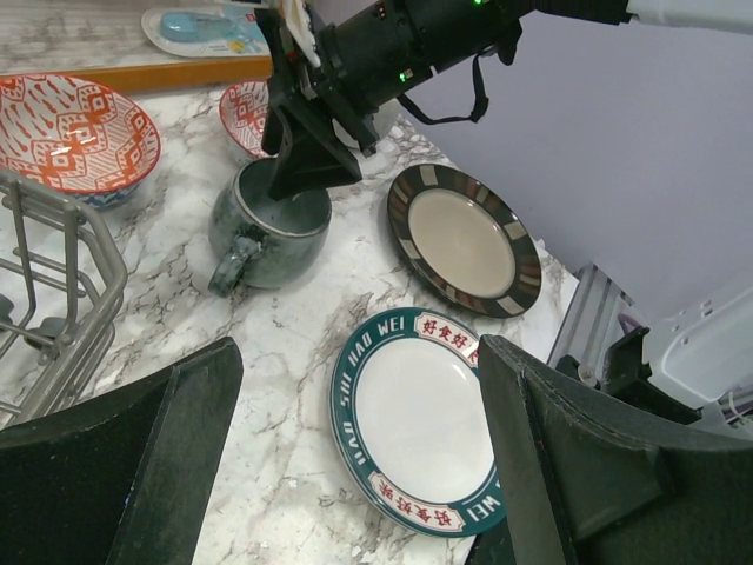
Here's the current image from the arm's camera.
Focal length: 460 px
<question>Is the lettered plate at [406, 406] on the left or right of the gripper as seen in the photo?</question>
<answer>right</answer>
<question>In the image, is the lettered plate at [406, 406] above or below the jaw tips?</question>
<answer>below</answer>
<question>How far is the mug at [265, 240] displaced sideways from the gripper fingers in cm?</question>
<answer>7.8 cm to the left</answer>
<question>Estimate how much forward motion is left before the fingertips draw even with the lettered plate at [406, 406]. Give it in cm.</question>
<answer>10.0 cm</answer>
